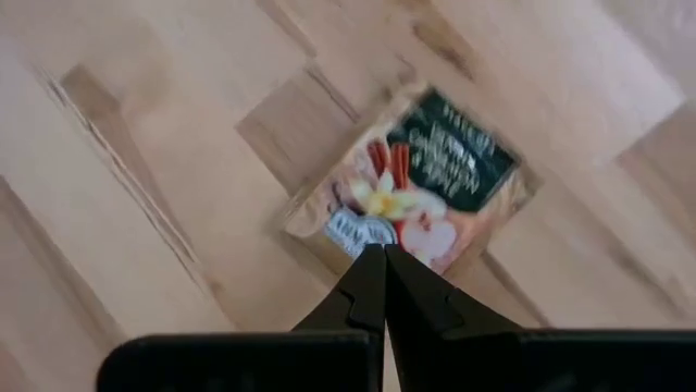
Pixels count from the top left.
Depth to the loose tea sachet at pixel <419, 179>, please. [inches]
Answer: 5.0 in
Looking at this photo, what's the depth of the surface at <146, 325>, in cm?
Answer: 13.8 cm
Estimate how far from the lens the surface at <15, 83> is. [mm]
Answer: 143 mm
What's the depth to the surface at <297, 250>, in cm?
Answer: 13.3 cm
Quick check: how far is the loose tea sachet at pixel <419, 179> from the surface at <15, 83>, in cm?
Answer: 16.8 cm
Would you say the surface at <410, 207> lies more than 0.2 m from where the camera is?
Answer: no
